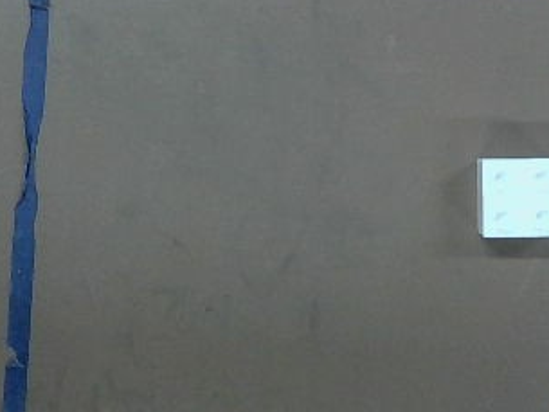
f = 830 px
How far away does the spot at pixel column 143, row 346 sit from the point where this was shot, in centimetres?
about 37.2 centimetres
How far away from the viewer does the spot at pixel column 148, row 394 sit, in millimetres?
about 373 millimetres
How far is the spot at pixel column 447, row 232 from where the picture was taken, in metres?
about 0.353 metres
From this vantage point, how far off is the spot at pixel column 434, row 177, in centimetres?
about 35.2 centimetres
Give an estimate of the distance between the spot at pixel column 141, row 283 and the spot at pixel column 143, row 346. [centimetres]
about 2.7 centimetres
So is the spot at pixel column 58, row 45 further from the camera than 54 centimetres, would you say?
no
